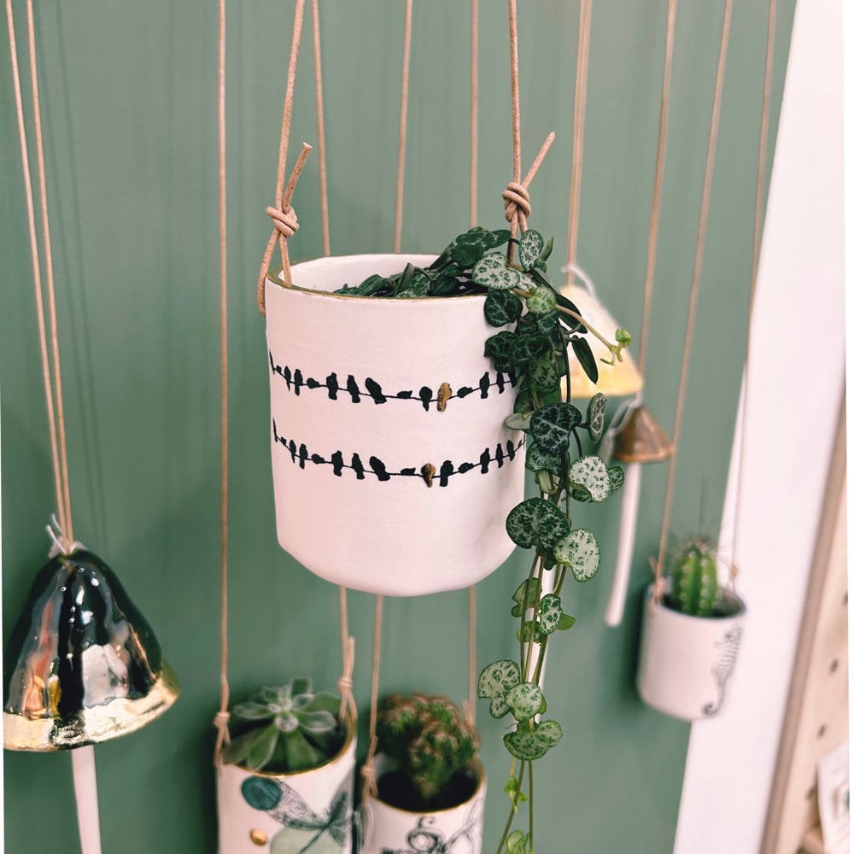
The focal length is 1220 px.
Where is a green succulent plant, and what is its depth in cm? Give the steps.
Pixel: (285, 729)
Edge pixels: (225, 746), (336, 714)
Size in the image = sqrt((336 - 225)**2 + (746 - 714)**2) = 116 px
Actual size ~ 5.1 cm
Depth = focal length * actual size / size in the image = 1220 * 5.1 / 116 = 53.6 cm
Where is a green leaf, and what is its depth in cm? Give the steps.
Pixel: (536, 523)
Edge pixels: (506, 522), (569, 525)
Size in the image = sqrt((569 - 506)**2 + (525 - 522)**2) = 63 px
Actual size ~ 2.2 cm
Depth = focal length * actual size / size in the image = 1220 * 2.2 / 63 = 42.6 cm
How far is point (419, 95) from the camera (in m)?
0.536
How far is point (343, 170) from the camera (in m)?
0.527
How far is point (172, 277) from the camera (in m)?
0.498
